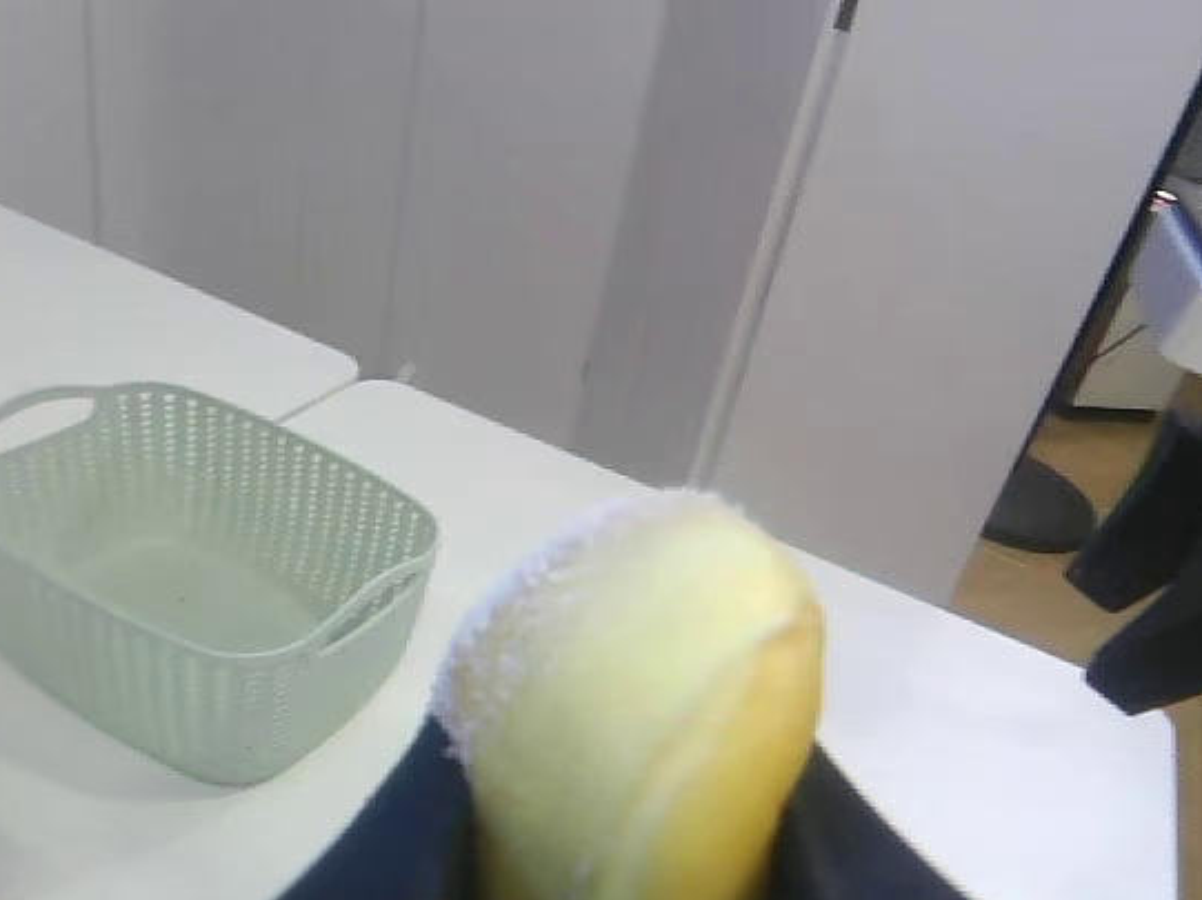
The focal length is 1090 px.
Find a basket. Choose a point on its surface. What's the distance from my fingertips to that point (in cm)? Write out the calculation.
Where the fingertips would meet: at (616, 785), depth ≈ 12.0 cm
Basket: at (185, 567), depth ≈ 59.5 cm
Ahead = object depth - fingertip depth = 59.5 - 12.0 = 47.5 cm
Right of the fingertips ≈ -22.5 cm
Down from the fingertips ≈ 0.7 cm
Total distance = sqrt(ahead^2 + right^2 + down^2) = sqrt(47.5^2 + (-22.5)^2 + 0.7^2) = 52.6 cm
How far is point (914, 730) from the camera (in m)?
0.608
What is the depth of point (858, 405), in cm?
146.9
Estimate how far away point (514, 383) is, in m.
1.908
